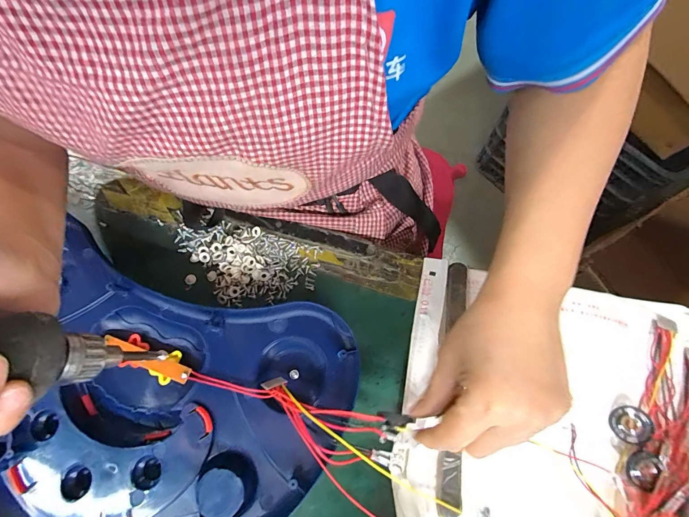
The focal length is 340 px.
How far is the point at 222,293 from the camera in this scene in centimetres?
31.7

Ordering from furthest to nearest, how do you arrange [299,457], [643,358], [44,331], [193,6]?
1. [643,358]
2. [299,457]
3. [44,331]
4. [193,6]

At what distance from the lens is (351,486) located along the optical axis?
283 mm

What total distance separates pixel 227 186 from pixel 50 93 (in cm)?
10.6

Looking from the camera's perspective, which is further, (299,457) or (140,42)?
(299,457)

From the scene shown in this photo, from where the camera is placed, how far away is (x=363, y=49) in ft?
0.494

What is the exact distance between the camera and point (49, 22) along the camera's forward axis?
13.8 cm

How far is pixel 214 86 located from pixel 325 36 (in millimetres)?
56

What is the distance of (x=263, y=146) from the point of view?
189mm

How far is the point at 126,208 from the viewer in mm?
353

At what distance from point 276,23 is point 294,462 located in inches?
10.71

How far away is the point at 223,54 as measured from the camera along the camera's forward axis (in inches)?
5.76

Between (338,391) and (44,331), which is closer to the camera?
(44,331)

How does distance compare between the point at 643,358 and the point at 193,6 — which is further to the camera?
the point at 643,358

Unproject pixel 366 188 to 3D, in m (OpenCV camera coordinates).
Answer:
(0.023, -0.073, 0.351)

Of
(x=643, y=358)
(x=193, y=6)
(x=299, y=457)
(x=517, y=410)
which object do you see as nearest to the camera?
(x=193, y=6)

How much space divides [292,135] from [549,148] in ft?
0.573

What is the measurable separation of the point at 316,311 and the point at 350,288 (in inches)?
2.29

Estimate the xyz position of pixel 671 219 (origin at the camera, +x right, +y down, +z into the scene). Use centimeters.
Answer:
(95.2, -11.4, 97.7)

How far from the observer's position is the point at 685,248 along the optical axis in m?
0.948

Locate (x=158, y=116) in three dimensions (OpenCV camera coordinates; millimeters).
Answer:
(-93, -71, 168)

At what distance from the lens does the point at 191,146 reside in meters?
0.184

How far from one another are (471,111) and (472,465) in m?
1.089
